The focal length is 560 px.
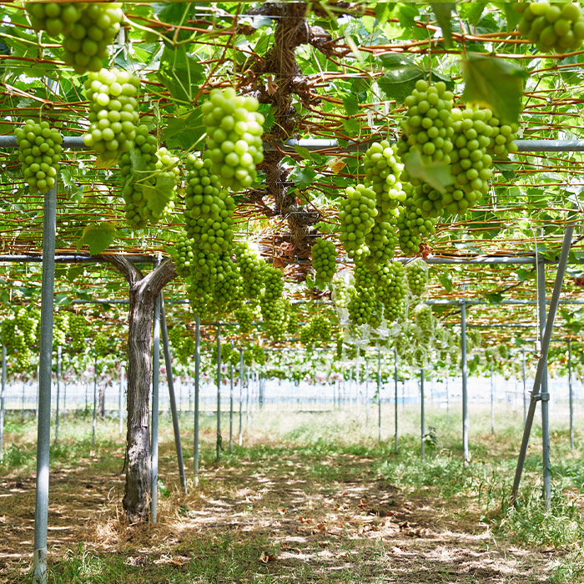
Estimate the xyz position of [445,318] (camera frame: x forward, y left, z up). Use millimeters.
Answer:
(10500, -2908, -497)

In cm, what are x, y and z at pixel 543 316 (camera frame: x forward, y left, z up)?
(533, -241, -24)

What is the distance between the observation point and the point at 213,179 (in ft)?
5.68

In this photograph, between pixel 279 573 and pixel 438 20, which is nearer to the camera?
pixel 438 20

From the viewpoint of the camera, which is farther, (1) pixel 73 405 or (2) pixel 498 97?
(1) pixel 73 405

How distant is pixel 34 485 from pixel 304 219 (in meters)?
6.89

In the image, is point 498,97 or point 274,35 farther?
point 274,35

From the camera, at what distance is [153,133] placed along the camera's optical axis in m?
2.63

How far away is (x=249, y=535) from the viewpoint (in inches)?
215

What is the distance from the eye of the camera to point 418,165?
47.1 inches

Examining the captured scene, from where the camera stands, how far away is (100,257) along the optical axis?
5.62m

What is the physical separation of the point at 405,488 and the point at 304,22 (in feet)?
23.2

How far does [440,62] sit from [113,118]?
1.65m

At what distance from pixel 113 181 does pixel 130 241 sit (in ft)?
4.78

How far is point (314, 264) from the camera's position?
11.5ft

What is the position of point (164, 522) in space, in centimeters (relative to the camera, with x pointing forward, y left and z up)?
(554, 127, -230)

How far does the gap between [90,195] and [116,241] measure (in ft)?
4.87

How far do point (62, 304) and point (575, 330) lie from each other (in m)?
8.98

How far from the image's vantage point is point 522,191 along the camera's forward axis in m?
4.20

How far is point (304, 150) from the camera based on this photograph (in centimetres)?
248

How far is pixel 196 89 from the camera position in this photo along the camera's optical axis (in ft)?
7.37

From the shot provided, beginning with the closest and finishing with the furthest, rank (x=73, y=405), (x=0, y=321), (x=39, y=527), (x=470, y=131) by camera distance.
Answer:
(x=470, y=131)
(x=39, y=527)
(x=0, y=321)
(x=73, y=405)

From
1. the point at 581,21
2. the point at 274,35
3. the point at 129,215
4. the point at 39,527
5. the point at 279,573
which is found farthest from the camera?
the point at 279,573
